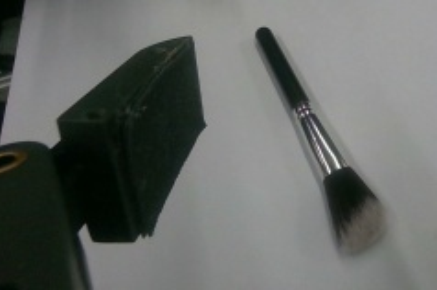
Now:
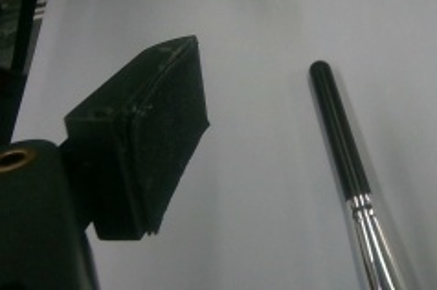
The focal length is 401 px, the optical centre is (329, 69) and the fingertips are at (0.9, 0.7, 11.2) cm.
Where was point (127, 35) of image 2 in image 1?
[103, 36]
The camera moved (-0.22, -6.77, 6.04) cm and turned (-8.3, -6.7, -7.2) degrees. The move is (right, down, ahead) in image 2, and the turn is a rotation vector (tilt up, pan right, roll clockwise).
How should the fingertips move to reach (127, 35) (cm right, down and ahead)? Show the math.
In image 1: (103, 36)
Lens distortion: small
Corrected for the turn = (103, 36) rotated by (8.3, 6.7, 7.2) degrees = (165, -45)
Parallax in y = -45 − 35 = -80 px
Pixels from centre = -45 − 69 = -114 px
Depth = (focal length × move down − pixels from centre × move ahead) ÷ parallax = (401 × (-6.77) − (-114) × 6.04) ÷ (-80) = (-2714.77 − (-688.56)) ÷ (-80) = -2026.21 ÷ (-80) = 25.3 cm
Right of the camera = (x − centre x) × depth ÷ focal length = (127 − 329) × 25.3 ÷ 401 = -12.7 cm
Down from the camera = (y − centre y) × depth ÷ focal length = (35 − 69) × 25.3 ÷ 401 = -2.1 cm
From the fingertips = (right, down, depth) − fingertips = (-12.7, -2.1, 25.3) − (0.9, 0.7, 11.2) = (-13.6, -2.8, 14.1) cm
If I closed now, would that point be between the fingertips? no
